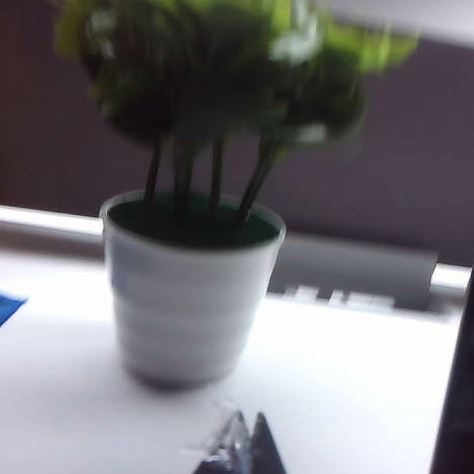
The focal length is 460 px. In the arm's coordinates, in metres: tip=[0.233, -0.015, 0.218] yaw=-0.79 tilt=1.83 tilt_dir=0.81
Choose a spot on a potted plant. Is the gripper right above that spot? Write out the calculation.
Potted plant: pixel (192, 296)
Going straight down, the gripper lands: below the image
Error right in the image ≈ -0.059 m
Error up in the image ≈ 0.263 m
Image right, in the arm's axes = (cos(yaw), sin(yaw)) = (cos(-0.79), sin(-0.79)) = (0.704, -0.710)
Image up, in the arm's axes = (-sin(yaw), cos(yaw)) = (0.710, 0.704)
Move = error right · image right + error up · image up = -0.059 · (0.704, -0.710) + 0.263 · (0.710, 0.704) = (0.145, 0.227) m
Goal = tip + move = (0.233, -0.015) + (0.145, 0.227) = (0.378, 0.212) m
Distance to move = √(0.145² + 0.227²) = 0.269 m
Lined up (within 0.02 m)? 0.269 ≥ 0.02, so no
